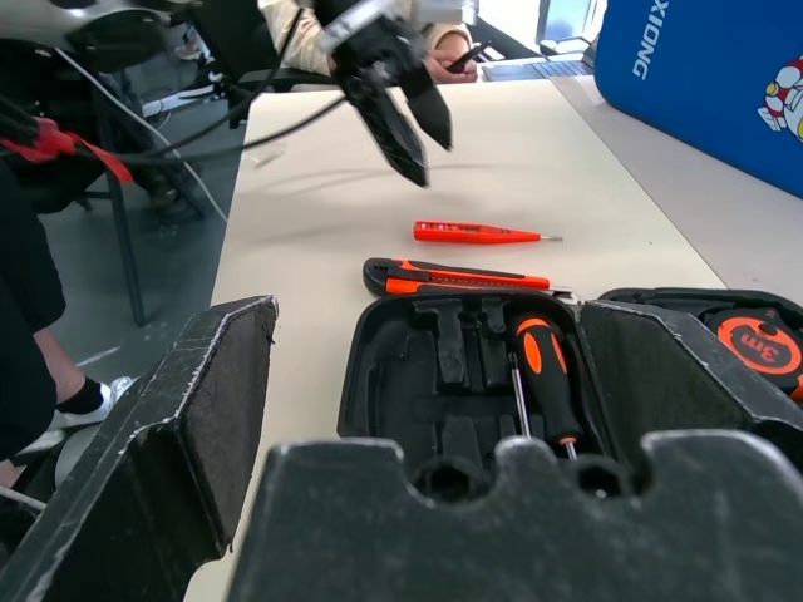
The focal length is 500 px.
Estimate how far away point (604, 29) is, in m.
0.565
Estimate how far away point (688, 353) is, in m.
0.067
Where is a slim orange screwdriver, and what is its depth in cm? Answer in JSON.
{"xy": [464, 232], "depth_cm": 40.3}
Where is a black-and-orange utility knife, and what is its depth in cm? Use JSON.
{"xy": [389, 276], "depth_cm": 35.9}
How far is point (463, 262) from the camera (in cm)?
39.1
